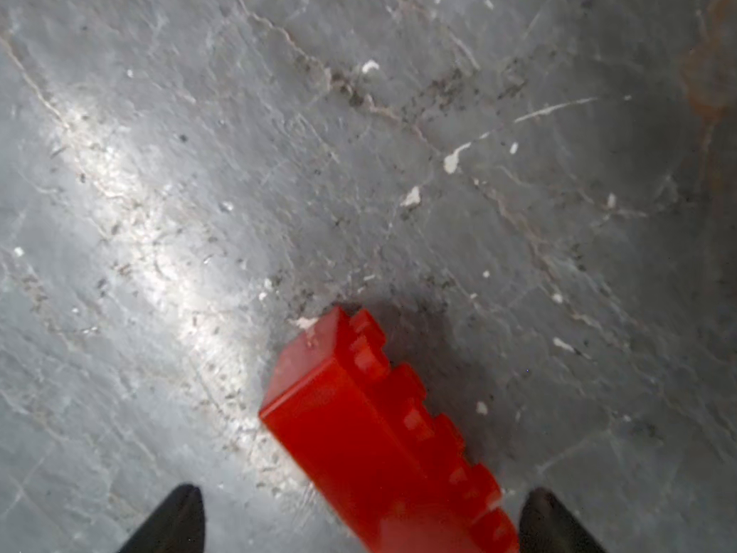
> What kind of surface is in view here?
It's a grey, stone-like surface with thin veins and pale specks.
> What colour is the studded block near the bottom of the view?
The studded block is bright red.
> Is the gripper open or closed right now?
It looks open
> From the fingertips, how would one move along the gripper's axes to arrive at the single red brick at [390, 475]? (Unit: centimetres)
0.3 right, then 0.7 up, then 0.2 forward
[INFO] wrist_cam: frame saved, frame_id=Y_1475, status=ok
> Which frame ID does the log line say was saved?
Y_1475
